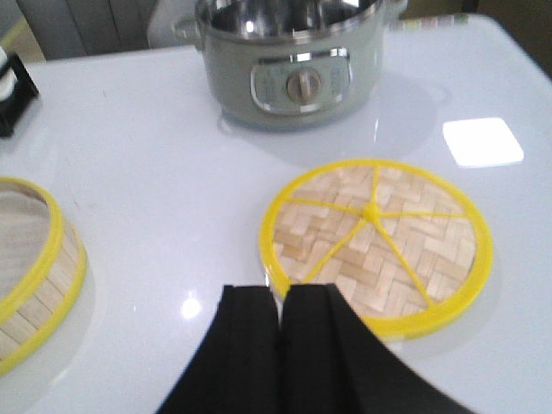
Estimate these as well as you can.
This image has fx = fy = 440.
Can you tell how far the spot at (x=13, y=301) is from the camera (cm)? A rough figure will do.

37cm

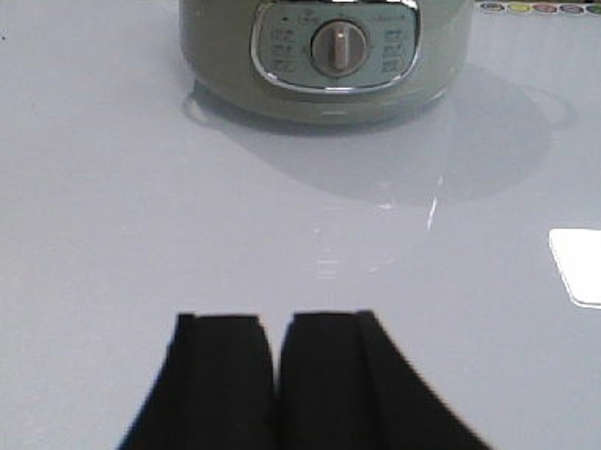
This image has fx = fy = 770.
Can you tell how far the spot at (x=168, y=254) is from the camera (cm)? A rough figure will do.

49cm

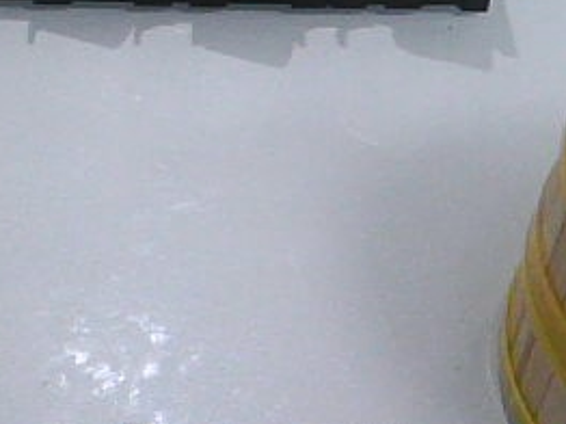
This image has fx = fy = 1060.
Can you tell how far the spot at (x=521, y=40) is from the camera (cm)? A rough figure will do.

64cm

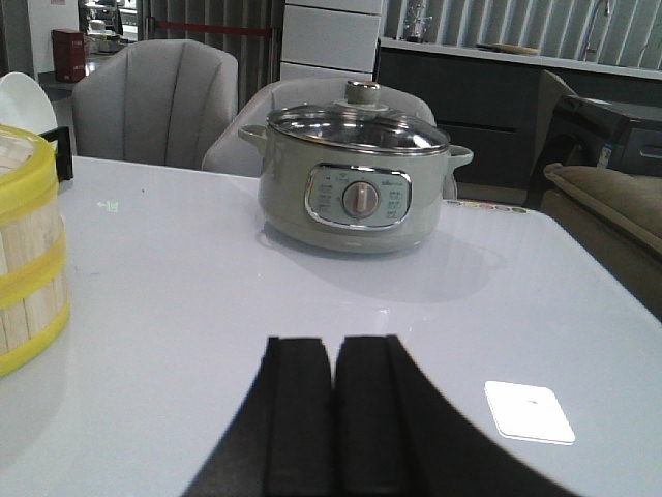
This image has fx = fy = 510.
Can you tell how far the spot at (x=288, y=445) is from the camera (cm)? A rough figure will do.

8cm

